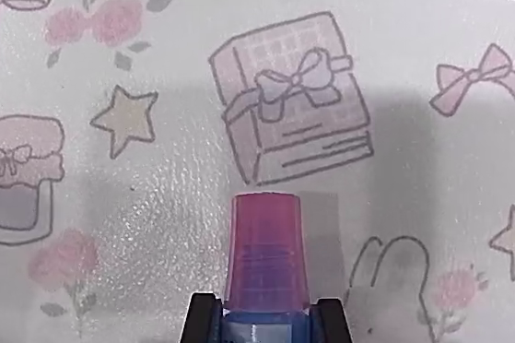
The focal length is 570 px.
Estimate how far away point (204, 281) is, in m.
0.145
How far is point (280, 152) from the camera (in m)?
0.148
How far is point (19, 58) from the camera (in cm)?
15.6
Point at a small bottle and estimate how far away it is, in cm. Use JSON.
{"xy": [264, 327], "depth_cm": 11.0}
